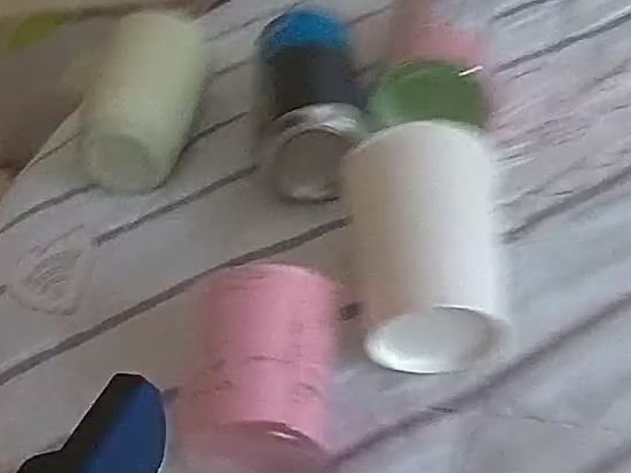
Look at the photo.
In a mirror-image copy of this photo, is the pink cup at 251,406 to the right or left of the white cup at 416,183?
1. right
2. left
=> 1
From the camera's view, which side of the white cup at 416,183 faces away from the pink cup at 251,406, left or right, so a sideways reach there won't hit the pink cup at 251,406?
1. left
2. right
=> 2
